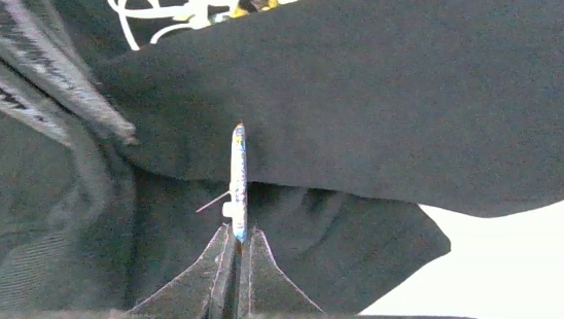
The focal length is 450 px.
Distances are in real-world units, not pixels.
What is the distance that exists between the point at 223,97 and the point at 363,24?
2.31 inches

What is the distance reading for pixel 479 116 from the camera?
217 millimetres

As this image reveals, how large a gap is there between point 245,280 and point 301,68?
101 millimetres

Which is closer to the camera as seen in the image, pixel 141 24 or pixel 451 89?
pixel 451 89

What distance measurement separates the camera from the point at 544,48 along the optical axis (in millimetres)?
201

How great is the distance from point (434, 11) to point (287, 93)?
0.209 feet

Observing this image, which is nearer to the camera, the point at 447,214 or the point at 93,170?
the point at 93,170

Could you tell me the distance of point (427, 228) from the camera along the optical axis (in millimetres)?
230

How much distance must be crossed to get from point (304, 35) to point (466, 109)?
92 millimetres

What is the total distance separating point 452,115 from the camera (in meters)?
0.21

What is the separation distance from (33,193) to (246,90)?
13.7cm

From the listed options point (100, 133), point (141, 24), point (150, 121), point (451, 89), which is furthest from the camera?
point (141, 24)

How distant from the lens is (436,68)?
7.31 inches

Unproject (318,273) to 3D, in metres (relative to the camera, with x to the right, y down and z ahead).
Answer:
(0.019, 0.059, 0.232)

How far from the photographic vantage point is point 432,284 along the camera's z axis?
0.24m

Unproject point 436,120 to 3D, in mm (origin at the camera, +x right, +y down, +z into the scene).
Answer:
(70, -17, 207)

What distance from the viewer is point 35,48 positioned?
0.10 meters

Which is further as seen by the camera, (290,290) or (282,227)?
(282,227)

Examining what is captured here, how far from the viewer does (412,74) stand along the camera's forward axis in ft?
0.60

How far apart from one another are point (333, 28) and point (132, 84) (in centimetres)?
7.6

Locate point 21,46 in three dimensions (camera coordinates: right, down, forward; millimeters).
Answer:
(-57, -24, 94)

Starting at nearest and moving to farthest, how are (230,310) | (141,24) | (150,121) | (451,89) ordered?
(230,310) < (150,121) < (451,89) < (141,24)

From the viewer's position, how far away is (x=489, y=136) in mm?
224
